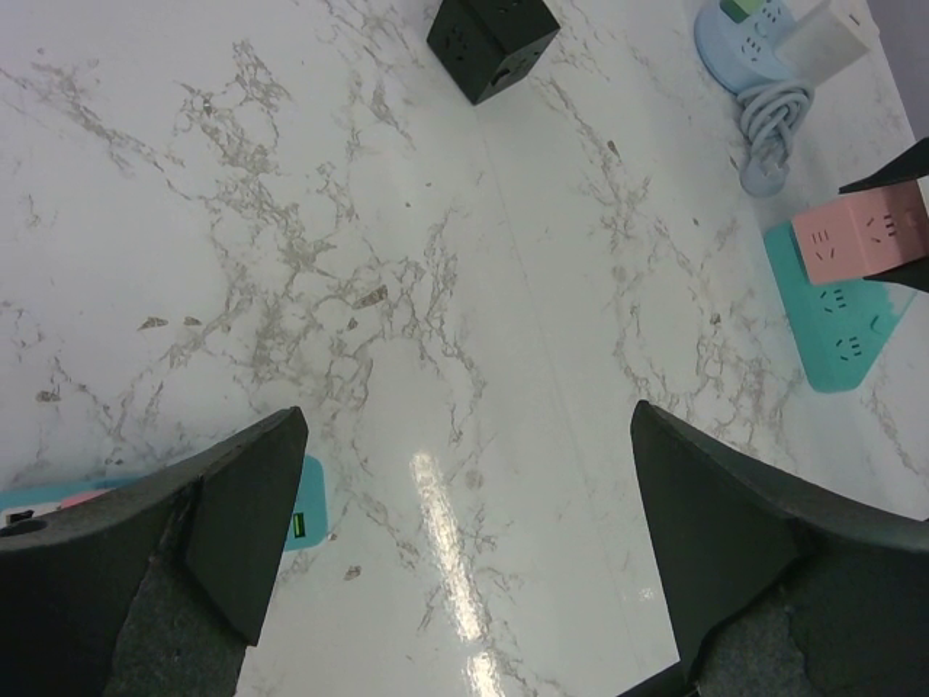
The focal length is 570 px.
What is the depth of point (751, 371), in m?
0.469
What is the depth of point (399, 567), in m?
0.344
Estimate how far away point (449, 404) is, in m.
0.372
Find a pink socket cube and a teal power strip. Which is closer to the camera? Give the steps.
Pink socket cube: at (865, 233), depth ≈ 39.5 cm
Teal power strip: at (844, 323), depth ≈ 47.0 cm
Compare the depths: 39.5 < 47.0
Answer: pink socket cube
